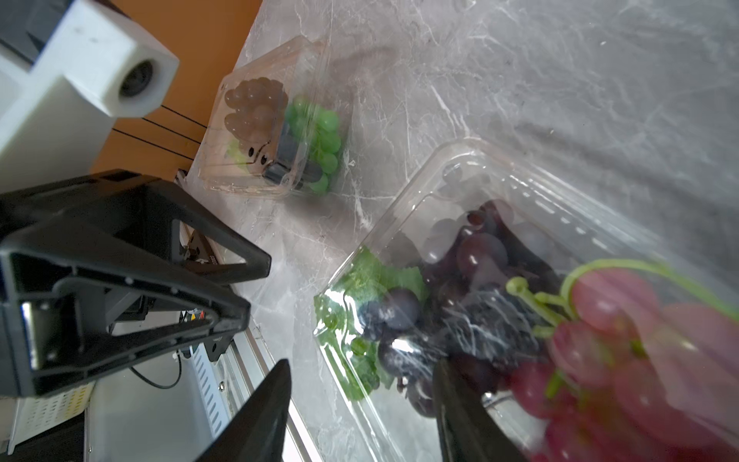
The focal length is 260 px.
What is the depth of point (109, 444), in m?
0.482
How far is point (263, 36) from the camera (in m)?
0.440
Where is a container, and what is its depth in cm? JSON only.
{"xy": [273, 141], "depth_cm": 20.5}
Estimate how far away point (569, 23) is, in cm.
16.3
